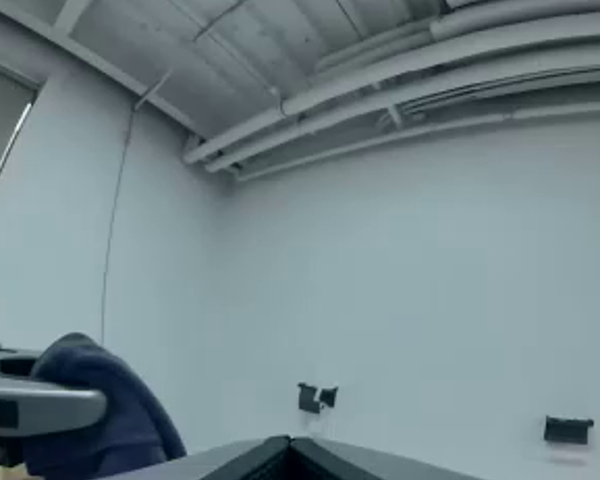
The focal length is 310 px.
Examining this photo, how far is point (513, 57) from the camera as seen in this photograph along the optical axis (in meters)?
1.154

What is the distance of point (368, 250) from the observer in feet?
5.410

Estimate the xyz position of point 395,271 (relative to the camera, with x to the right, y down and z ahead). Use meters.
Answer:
(0.476, 0.149, 1.521)

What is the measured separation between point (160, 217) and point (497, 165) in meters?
1.993

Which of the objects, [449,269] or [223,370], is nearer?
[449,269]

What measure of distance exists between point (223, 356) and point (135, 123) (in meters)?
1.669

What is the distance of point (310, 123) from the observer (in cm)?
176.0

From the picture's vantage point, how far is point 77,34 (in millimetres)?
1438

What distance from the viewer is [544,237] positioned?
1.179 m

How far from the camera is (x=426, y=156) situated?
1.662 metres

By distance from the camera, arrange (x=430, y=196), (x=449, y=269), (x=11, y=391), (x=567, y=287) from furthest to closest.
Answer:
(x=430, y=196), (x=449, y=269), (x=567, y=287), (x=11, y=391)

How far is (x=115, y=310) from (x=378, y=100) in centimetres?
185.3

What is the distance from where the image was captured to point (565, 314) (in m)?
1.025

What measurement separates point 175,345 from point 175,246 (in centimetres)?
67.6

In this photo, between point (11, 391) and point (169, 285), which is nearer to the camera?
point (11, 391)

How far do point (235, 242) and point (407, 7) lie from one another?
5.908 ft

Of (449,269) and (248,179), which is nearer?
(449,269)

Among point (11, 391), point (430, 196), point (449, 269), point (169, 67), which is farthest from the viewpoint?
point (169, 67)

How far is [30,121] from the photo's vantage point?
54.07 inches

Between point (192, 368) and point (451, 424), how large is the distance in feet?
5.419

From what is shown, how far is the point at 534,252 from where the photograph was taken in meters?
1.184

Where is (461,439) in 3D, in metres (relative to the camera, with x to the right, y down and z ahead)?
(0.680, 0.802, 1.054)

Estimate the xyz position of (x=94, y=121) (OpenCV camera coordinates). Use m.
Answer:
(-1.246, -0.760, 1.693)
